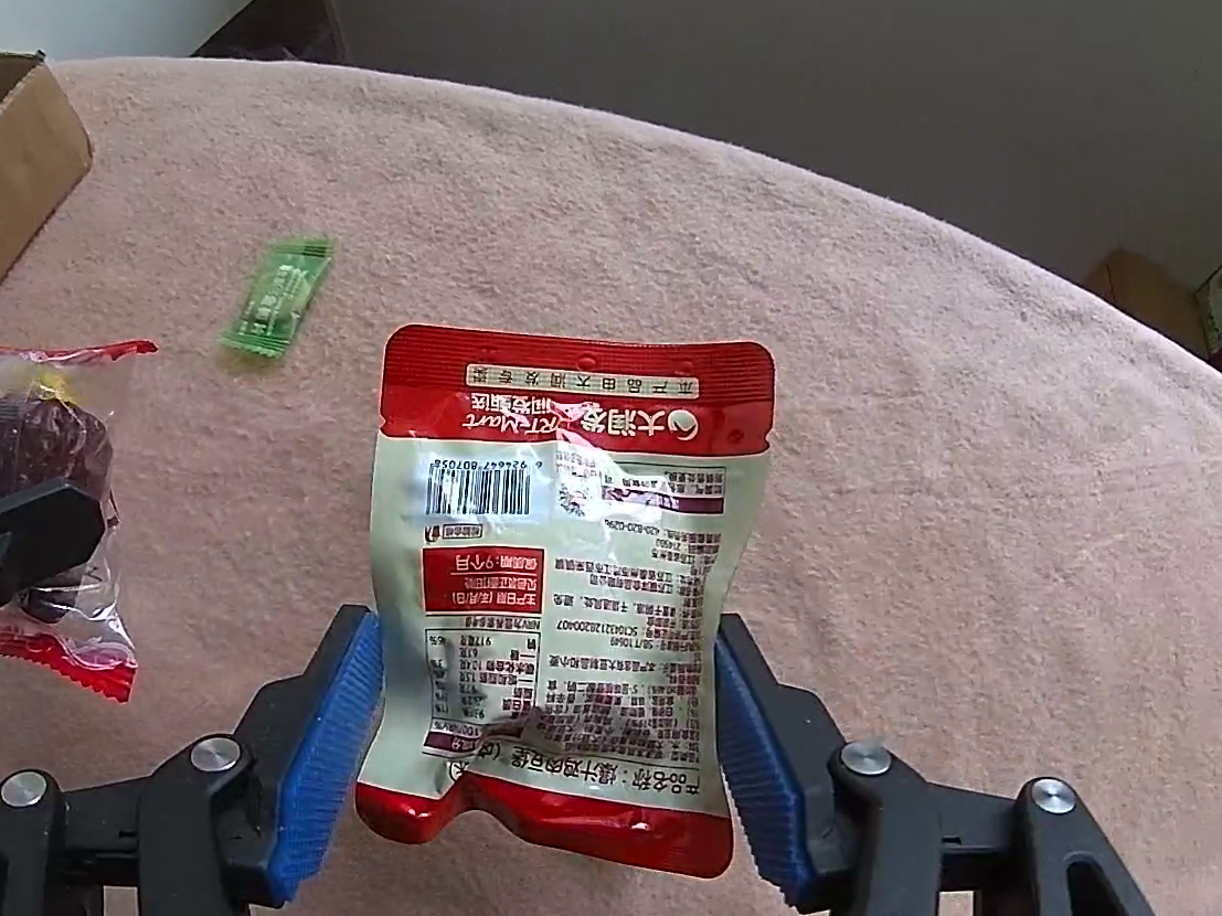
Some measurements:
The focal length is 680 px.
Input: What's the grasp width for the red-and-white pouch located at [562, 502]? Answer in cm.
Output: The red-and-white pouch located at [562, 502]: about 6.2 centimetres.
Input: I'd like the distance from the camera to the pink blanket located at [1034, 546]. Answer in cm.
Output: It's roughly 16.9 centimetres from the lens.
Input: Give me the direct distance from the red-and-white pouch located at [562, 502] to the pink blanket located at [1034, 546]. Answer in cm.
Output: Just about 16.2 centimetres.
